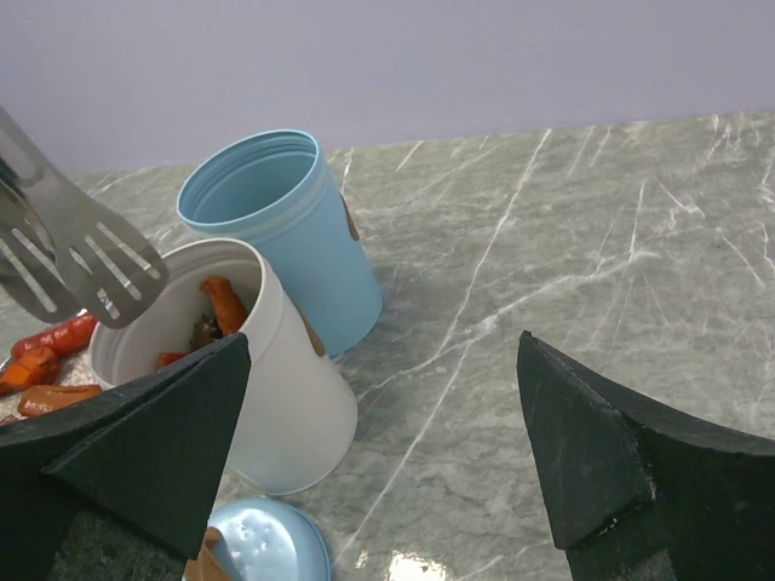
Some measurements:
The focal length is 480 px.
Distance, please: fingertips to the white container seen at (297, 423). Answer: About 0.167 m from the white container.
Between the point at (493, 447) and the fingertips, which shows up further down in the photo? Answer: The point at (493, 447) is further down in the photo.
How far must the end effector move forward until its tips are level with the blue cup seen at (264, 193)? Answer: About 0.227 m, forward only.
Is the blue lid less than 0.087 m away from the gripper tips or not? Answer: no
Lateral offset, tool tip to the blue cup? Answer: Close to 0.105 m left.
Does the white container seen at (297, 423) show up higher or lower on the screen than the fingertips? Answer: In the image, the white container seen at (297, 423) appears lower than the fingertips.
